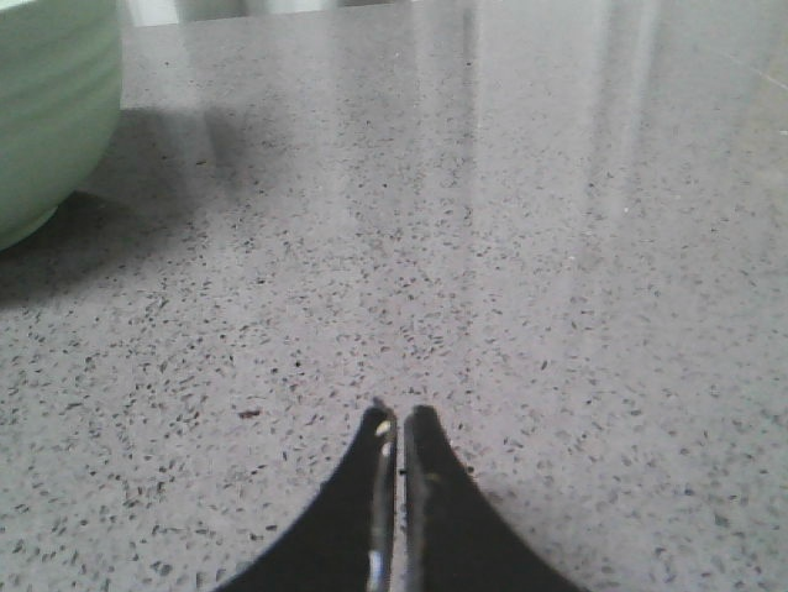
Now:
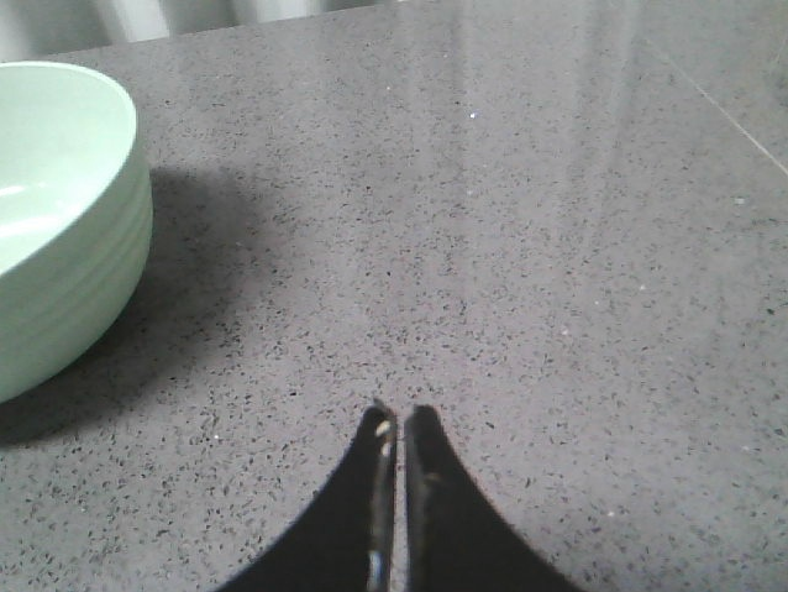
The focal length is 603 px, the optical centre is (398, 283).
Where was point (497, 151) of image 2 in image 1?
[510, 96]
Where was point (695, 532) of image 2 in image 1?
[767, 417]
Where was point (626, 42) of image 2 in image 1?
[645, 24]
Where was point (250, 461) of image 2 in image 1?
[198, 340]
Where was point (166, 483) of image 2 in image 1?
[90, 359]
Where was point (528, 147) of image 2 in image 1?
[543, 93]
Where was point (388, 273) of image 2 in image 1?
[384, 185]
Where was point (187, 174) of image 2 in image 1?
[175, 111]
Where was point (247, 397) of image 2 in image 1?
[206, 283]
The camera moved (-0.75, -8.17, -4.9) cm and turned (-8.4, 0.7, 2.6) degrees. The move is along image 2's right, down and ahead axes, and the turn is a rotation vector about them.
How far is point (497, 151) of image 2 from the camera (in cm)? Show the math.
In image 1: (510, 96)
Lens distortion: small
Without the rotation = (510, 96) rotated by (8.4, -0.7, -2.6) degrees = (498, -11)
Disparity in y = -11 - 151 = -162 px
Pixels from centre = -11 - 283 = -294 px
Depth = (focal length × move down - pixels from centre × move ahead) / disparity = (603 × (-8.17) - (-294) × (-4.9)) / (-162) = (-4926.51 - 1440.6) / (-162) = -6367.11 / (-162) = 39.3 cm
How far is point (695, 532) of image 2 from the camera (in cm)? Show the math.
In image 1: (767, 417)
Lens distortion: small
Without the rotation = (767, 417) rotated by (8.4, -0.7, -2.6) degrees = (754, 310)
Disparity in y = 310 - 532 = -222 px
Pixels from centre = 310 - 283 = 27 px
Depth = (focal length × move down - pixels from centre × move ahead) / disparity = (603 × (-8.17) - 27 × (-4.9)) / (-222) = (-4926.51 - (-132.3)) / (-222) = -4794.21 / (-222) = 21.6 cm
